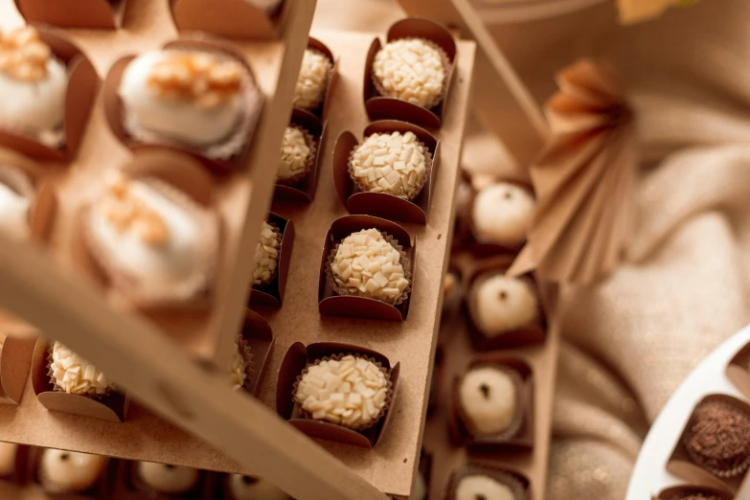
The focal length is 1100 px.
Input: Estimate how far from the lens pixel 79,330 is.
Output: 0.255 m
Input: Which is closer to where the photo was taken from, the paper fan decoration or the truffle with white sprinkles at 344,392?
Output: The truffle with white sprinkles
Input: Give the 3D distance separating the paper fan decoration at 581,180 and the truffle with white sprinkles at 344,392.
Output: 0.198 m
